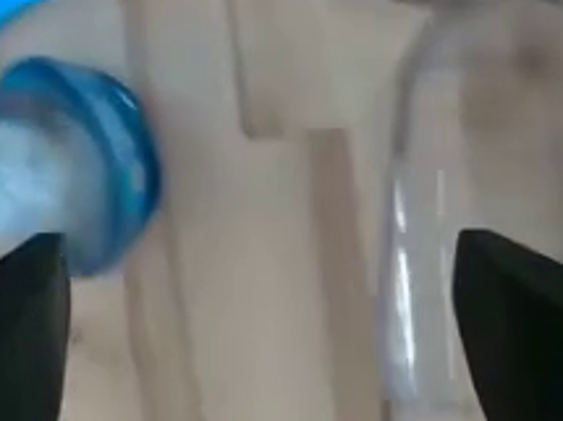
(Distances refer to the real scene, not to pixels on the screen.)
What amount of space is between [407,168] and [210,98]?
0.085 metres

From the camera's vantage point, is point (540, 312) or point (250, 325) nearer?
point (540, 312)

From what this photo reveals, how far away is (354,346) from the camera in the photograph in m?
0.360

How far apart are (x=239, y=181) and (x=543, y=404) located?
259 mm

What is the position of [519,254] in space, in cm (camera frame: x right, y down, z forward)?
(2.8, 0.5, 10.6)

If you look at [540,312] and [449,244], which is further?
[449,244]

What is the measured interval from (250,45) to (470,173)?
0.103 m

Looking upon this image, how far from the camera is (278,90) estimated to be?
0.347m

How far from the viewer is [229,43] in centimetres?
34.4

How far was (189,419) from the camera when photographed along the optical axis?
360 mm

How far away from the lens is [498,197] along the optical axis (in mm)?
356

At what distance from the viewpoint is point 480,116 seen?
0.352m

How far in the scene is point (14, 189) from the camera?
0.604 ft

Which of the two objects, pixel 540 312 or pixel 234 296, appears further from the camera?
pixel 234 296

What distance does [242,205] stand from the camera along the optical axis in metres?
0.352

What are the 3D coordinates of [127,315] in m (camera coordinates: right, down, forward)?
(-0.065, 0.043, 0.354)

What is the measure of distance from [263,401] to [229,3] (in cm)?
16.4

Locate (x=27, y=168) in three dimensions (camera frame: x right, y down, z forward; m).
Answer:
(-0.057, -0.009, 0.188)

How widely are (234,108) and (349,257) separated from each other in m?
0.077

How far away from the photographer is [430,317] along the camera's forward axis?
0.360 m
